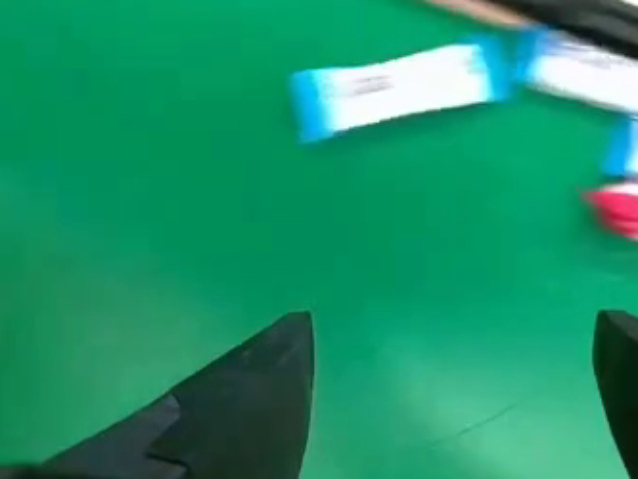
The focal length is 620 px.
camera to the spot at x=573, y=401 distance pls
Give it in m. About 0.298 m
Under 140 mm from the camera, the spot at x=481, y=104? No
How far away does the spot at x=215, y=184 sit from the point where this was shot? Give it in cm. About 31.3 cm
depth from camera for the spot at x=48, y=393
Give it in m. About 0.305 m
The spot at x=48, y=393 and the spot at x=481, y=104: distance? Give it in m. About 0.250 m
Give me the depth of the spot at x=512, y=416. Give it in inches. About 11.7 in
